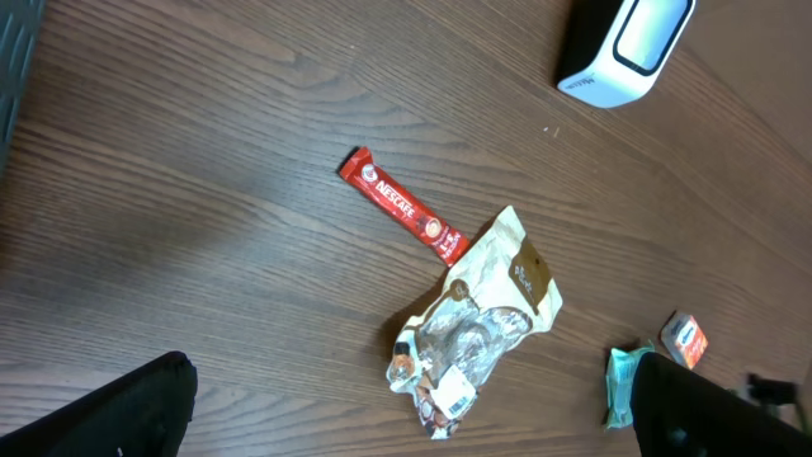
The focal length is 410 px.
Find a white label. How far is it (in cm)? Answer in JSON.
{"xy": [454, 392], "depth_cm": 41.7}
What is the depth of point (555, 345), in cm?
51.4
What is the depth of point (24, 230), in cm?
27.5
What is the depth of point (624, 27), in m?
0.394
